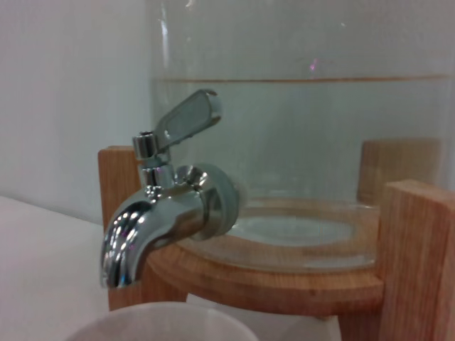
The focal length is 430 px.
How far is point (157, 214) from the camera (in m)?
0.17
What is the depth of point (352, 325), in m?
0.20
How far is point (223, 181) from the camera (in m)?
0.18
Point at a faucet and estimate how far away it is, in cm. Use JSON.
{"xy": [160, 213], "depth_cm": 16.8}
